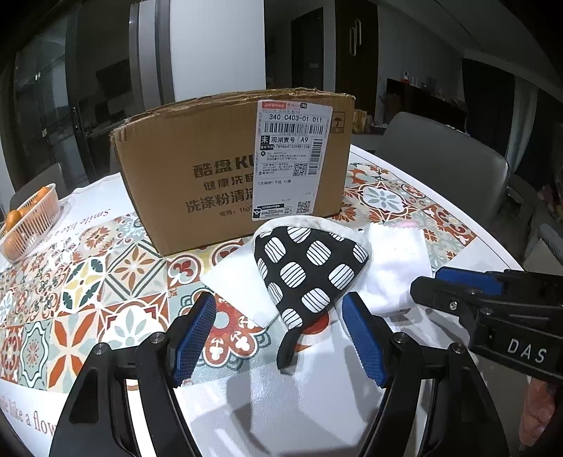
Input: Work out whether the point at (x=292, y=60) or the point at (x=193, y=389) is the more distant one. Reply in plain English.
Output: The point at (x=292, y=60) is further.
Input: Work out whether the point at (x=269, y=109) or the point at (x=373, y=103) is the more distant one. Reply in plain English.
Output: The point at (x=373, y=103) is further.
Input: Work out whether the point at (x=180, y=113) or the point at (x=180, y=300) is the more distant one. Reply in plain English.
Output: The point at (x=180, y=300) is further.
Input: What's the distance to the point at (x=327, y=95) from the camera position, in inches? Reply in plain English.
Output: I'd say 6.5 in.
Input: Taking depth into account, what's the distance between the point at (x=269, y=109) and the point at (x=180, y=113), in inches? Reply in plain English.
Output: The distance is about 2.9 in.
